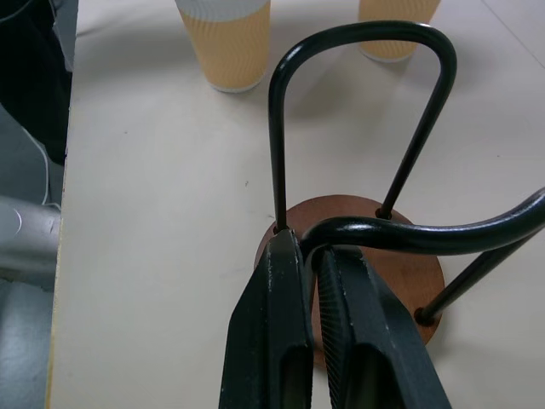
camera-nearest of the spot at (x=65, y=365) and the spot at (x=442, y=248) = spot at (x=442, y=248)
the spot at (x=442, y=248) / the spot at (x=290, y=262) distance (mm) = 31
distance camera to the spot at (x=290, y=262) (mm) = 75
